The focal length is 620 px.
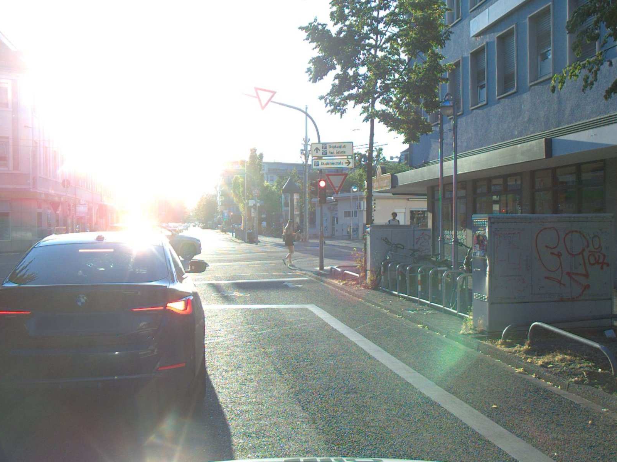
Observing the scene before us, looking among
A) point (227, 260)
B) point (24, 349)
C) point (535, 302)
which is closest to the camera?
point (24, 349)

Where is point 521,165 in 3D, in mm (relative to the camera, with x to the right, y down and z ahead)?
(5249, -1536, 15394)

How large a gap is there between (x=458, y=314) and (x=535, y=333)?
191 cm

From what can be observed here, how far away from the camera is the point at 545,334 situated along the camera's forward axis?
8814mm

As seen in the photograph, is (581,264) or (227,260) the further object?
(227,260)

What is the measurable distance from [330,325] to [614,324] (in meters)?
4.21

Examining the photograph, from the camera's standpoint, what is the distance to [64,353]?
442 centimetres

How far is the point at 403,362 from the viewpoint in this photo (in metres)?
7.23

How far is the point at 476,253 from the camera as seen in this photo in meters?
9.12

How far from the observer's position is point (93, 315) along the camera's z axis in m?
4.59

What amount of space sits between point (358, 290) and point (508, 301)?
5955 mm

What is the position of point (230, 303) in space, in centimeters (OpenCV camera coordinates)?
(-159, 141, 1263)

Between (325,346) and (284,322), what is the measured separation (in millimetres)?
2158

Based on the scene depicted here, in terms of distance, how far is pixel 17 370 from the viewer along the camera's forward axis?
431cm

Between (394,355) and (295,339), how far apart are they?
1.54 m

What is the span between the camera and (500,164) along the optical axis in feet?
49.5

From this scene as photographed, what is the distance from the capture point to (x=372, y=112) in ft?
52.0

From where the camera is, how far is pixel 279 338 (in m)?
8.70

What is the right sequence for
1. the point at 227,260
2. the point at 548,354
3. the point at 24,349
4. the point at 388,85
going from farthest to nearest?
the point at 227,260 → the point at 388,85 → the point at 548,354 → the point at 24,349

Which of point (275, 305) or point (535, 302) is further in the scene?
point (275, 305)

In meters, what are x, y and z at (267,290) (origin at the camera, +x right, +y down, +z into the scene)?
(-1.00, 1.40, 15.18)

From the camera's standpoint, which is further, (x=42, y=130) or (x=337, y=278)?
(x=42, y=130)

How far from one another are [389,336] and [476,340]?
125cm
